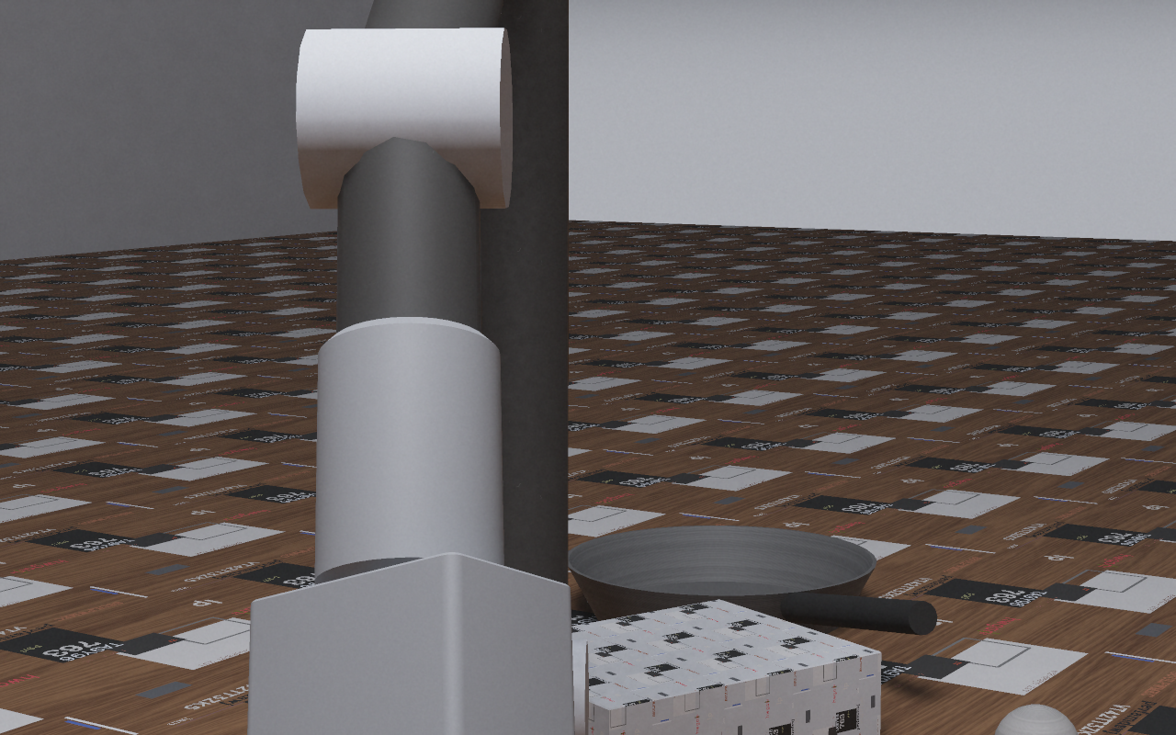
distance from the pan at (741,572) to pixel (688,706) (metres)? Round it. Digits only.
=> 0.5
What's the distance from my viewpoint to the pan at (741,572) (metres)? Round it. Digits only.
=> 1.7
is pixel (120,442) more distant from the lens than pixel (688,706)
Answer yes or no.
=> yes
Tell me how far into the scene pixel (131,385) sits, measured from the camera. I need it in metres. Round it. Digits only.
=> 2.9
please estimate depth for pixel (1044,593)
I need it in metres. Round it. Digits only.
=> 1.6
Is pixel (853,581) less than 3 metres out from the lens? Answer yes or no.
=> yes
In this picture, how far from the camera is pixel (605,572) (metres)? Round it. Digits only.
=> 1.6
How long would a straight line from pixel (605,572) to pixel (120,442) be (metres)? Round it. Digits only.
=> 0.9
